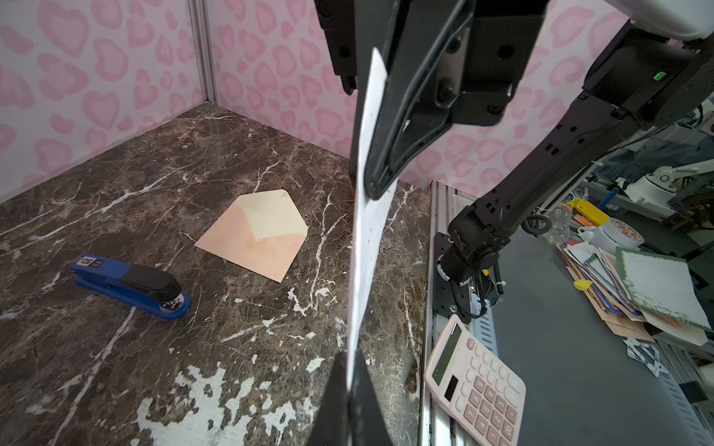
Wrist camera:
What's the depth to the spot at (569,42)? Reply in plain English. The distance between the lens and the spot at (569,42) is 50.2 centimetres.
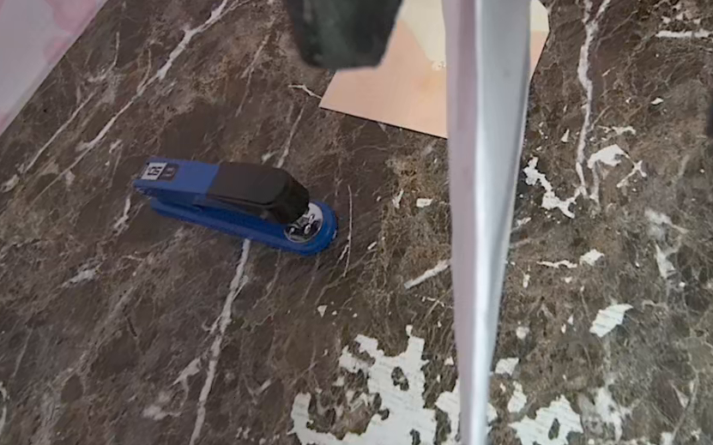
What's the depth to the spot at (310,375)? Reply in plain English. The distance between the lens and the spot at (310,375) is 38.9 centimetres.
